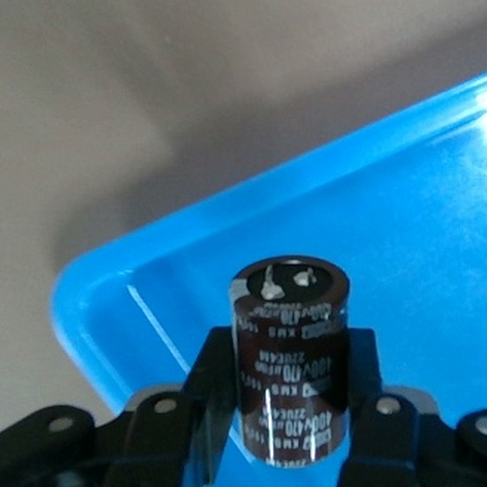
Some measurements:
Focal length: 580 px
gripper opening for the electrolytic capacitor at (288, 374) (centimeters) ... 2.7
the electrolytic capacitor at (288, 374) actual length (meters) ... 0.052
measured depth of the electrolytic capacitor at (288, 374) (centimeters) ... 13.5
